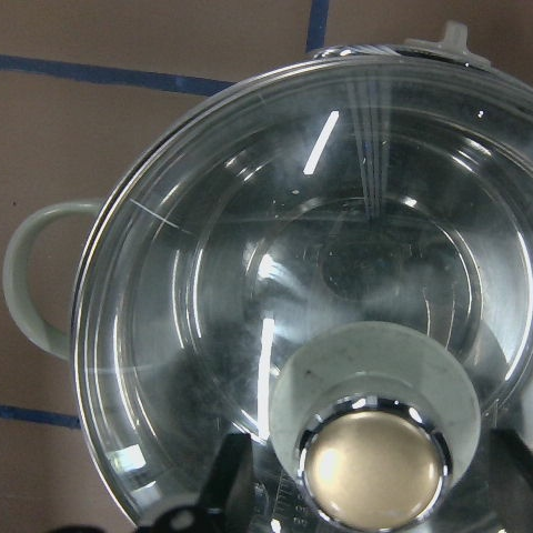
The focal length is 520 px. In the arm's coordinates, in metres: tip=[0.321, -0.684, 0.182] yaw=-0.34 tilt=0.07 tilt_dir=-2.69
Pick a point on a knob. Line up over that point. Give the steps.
Knob: at (373, 472)
Where the gripper would land: (368, 452)
Offset right in the picture ≈ 0.001 m
Offset up in the picture ≈ 0.003 m
Picture right, in the arm's axes = (cos(yaw), sin(yaw)) = (cos(-0.34), sin(-0.34)) = (0.943, -0.333)
Picture up, in the arm's axes = (-sin(yaw), cos(yaw)) = (0.333, 0.943)
Move = offset right × picture right + offset up × picture up = 0.001 × (0.943, -0.333) + 0.003 × (0.333, 0.943) = (0.002, 0.002) m
Target = tip + move = (0.321, -0.684) + (0.002, 0.002) = (0.323, -0.682) m
Distance to move = √(0.002² + 0.002²) = 0.003 m
Lined up already (within 0.02 m)? 0.003 < 0.02, so yes
